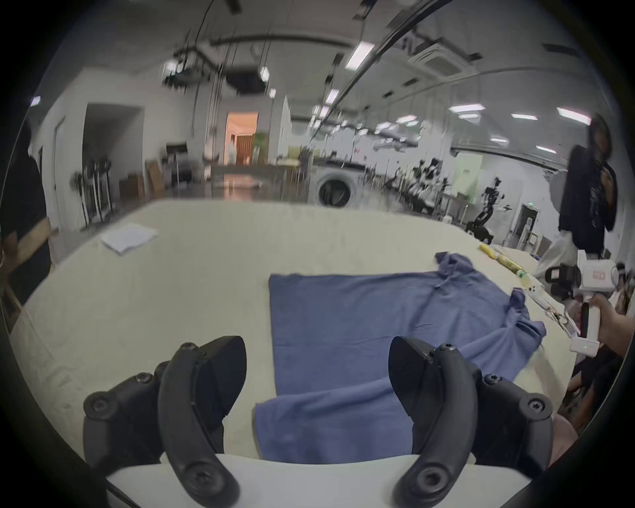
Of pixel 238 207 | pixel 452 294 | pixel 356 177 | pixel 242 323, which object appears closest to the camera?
pixel 242 323

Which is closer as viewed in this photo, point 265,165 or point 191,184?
point 265,165

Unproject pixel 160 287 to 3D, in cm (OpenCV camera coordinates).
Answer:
(-30.2, 6.3, 27.3)

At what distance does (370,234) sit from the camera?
661 mm

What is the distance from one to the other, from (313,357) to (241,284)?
0.194 meters

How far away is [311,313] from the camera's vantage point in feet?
0.978

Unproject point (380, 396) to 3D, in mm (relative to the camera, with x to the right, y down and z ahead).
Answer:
(77, 176, 180)

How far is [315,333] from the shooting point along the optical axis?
26.2cm

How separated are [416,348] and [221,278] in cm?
35.8

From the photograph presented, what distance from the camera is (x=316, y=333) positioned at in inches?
10.33

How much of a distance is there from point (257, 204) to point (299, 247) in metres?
0.479

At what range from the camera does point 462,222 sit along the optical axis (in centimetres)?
432.6

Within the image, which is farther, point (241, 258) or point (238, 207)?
point (238, 207)

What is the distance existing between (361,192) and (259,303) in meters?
1.925

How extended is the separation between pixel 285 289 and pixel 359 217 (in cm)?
61.9

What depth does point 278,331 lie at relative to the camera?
0.834ft

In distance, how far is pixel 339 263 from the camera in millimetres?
453

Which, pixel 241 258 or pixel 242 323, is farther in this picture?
pixel 241 258

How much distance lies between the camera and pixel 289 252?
46.9 cm

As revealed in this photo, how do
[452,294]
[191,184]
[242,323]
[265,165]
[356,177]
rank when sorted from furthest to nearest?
1. [191,184]
2. [356,177]
3. [265,165]
4. [452,294]
5. [242,323]

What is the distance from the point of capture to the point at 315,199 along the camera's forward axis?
195.4 cm

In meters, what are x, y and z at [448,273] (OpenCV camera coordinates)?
(0.364, 0.052, 0.441)

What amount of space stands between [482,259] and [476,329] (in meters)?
0.542
